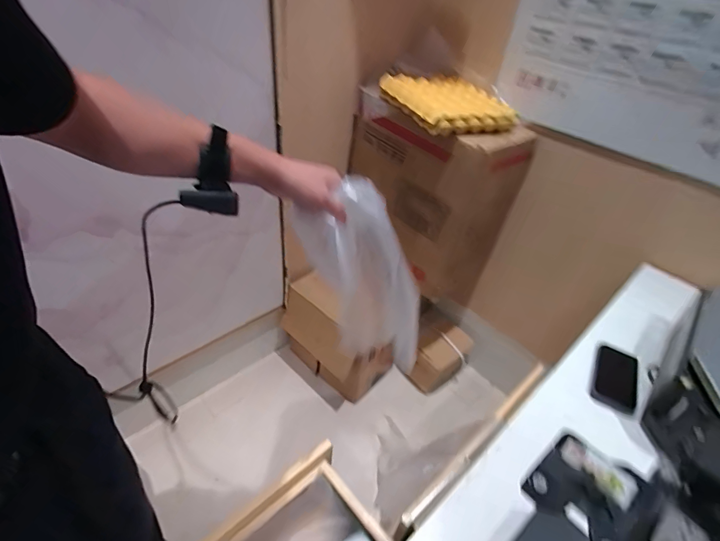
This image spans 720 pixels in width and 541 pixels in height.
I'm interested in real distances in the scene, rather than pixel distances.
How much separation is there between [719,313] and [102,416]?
1.015 m

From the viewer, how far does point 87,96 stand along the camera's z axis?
0.389m

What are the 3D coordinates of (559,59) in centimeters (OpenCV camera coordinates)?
(52.1, -55.3, 102.4)

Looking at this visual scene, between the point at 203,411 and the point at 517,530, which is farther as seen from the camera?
the point at 203,411

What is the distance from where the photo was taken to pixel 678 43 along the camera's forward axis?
34.17 inches

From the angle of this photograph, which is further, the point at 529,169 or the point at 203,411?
the point at 203,411

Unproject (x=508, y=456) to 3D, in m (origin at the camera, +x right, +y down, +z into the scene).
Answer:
(0.229, 0.288, 0.605)

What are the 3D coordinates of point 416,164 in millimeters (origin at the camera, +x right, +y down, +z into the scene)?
(163, -308, 1139)

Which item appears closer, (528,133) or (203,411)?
(528,133)

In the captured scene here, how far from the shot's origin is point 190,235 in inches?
40.39

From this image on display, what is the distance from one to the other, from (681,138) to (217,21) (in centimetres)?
116.3

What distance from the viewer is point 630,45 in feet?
3.047

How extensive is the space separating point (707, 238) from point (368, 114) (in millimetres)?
976

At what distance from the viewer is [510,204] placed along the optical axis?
46.72 inches

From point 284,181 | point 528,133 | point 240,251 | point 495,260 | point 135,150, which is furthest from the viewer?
point 495,260

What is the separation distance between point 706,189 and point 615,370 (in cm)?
54.0

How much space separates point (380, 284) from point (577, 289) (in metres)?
1.034

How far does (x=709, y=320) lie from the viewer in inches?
27.95

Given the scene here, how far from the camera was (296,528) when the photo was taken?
0.596 m

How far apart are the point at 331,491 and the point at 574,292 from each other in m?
1.102

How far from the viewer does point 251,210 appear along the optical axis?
1.147 m

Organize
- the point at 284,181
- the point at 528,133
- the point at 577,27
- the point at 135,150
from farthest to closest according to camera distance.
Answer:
the point at 528,133, the point at 577,27, the point at 284,181, the point at 135,150

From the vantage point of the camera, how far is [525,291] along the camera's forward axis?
4.707 feet
